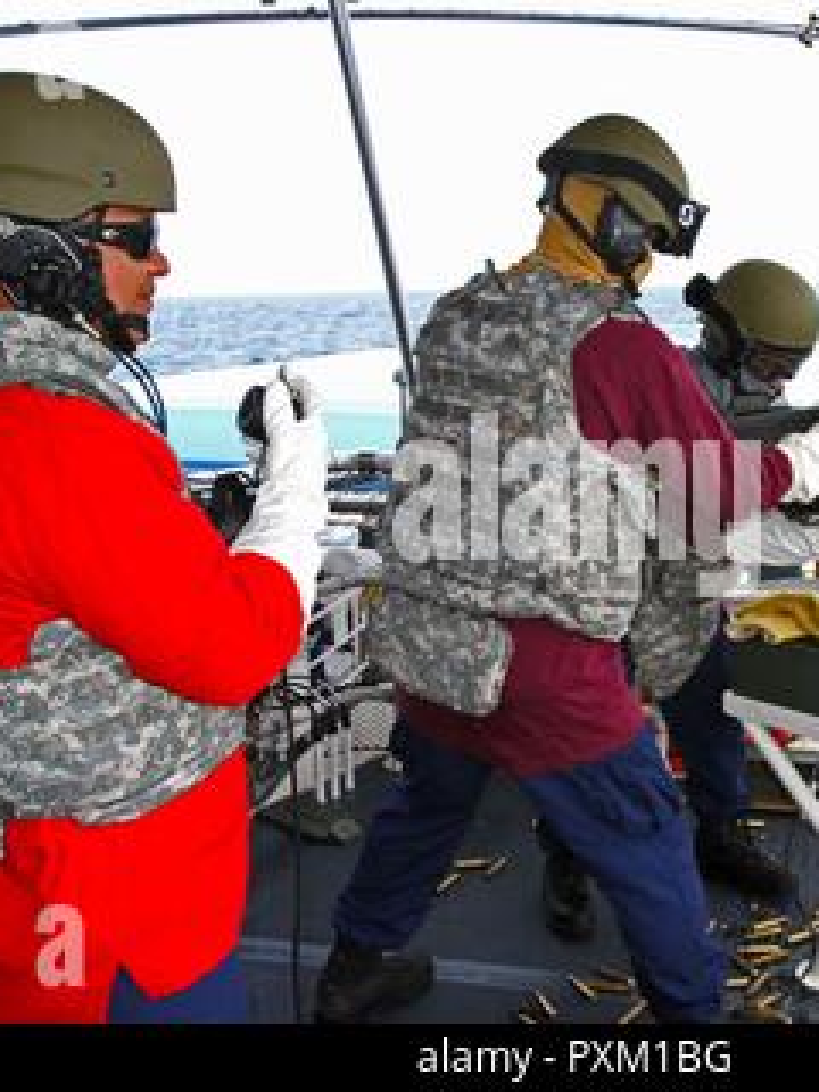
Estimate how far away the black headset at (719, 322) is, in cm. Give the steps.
Edges: (694, 275), (738, 385)
True size ≈ 36.0 cm
Size in the image = √((738 − 694)² + (385 − 275)²) = 118 px
Focal length ≈ 1170 px
Depth = focal length × true size ÷ size in the image = 1170 × 36.0 ÷ 118 = 356.9 cm
